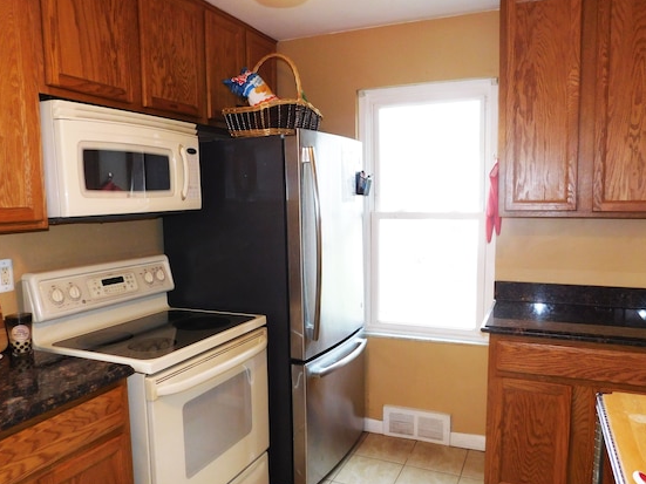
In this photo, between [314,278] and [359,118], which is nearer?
[314,278]

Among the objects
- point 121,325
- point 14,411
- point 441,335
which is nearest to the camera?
point 14,411

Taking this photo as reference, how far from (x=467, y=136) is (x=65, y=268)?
2.07 m

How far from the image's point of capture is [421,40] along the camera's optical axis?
2.82 m

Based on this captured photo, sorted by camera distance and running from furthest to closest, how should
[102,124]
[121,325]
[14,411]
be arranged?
[121,325] → [102,124] → [14,411]

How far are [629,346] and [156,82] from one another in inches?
86.2

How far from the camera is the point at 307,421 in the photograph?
2.37 meters

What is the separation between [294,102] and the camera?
234 centimetres

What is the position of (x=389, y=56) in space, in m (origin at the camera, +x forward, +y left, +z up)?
(2.89, -0.37, 1.03)

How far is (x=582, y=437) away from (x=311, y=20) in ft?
7.88

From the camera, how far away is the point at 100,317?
2217 mm

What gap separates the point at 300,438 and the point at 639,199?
6.03 feet

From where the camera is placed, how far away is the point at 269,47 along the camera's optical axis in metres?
3.06

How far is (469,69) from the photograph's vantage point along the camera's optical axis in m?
2.72

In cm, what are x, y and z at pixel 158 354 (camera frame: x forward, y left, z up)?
(183, 58, -40)

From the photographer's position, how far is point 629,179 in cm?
220

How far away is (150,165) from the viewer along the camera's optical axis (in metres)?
2.09

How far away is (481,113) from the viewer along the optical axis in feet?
9.03

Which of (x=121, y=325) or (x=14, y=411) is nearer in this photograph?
(x=14, y=411)

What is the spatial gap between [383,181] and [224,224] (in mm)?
1030

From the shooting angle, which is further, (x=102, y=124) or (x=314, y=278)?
(x=314, y=278)

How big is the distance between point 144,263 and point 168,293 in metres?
0.26

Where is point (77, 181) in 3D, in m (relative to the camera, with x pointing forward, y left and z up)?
(1.80, 0.85, 0.21)
